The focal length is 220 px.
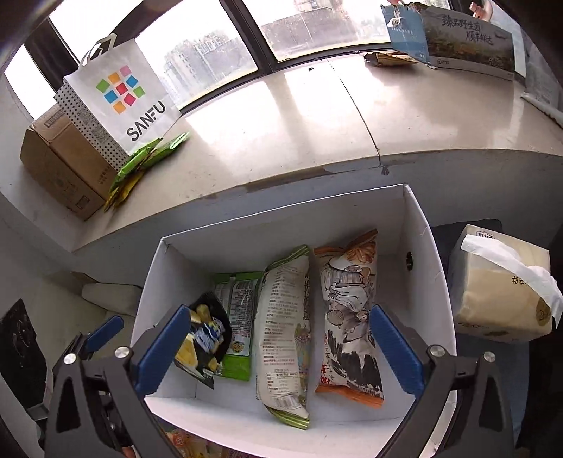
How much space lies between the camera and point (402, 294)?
0.214 m

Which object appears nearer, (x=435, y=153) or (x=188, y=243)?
(x=435, y=153)

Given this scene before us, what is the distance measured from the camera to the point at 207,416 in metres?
0.169

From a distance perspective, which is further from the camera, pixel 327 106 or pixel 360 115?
pixel 327 106

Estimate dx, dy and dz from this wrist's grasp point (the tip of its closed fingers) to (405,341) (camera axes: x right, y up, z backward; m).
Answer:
(0.051, -0.003, 0.059)

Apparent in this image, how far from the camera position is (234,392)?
22.7cm

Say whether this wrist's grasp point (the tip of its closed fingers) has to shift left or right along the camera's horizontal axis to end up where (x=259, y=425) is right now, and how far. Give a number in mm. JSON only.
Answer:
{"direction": "left", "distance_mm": 19}

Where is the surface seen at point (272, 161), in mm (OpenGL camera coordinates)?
(-6, 91, -228)

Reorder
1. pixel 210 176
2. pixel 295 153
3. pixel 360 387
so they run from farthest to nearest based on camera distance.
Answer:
pixel 210 176, pixel 295 153, pixel 360 387

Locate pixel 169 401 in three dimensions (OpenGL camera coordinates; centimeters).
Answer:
(-13.2, -19.3, -18.8)

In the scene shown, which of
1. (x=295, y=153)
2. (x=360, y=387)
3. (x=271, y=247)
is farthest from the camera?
(x=271, y=247)

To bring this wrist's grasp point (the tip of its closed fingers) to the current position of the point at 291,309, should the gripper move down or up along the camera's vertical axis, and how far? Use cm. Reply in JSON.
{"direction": "down", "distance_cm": 2.9}

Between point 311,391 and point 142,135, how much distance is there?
73.1 cm

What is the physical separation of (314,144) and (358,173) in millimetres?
61

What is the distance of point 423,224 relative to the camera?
135 mm

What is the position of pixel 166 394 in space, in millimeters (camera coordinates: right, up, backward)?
(-141, -191, -198)

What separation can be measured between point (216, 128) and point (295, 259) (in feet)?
1.033

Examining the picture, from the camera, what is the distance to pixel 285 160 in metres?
0.221

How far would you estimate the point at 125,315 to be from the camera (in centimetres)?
78.4

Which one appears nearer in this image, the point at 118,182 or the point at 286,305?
the point at 286,305

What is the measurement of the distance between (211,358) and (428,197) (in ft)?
1.031

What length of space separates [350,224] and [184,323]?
16.8 cm

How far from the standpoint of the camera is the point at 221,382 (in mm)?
241

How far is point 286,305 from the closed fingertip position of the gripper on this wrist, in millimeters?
86

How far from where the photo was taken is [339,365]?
16.4 cm

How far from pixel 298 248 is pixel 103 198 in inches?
23.90

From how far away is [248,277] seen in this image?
0.999 feet
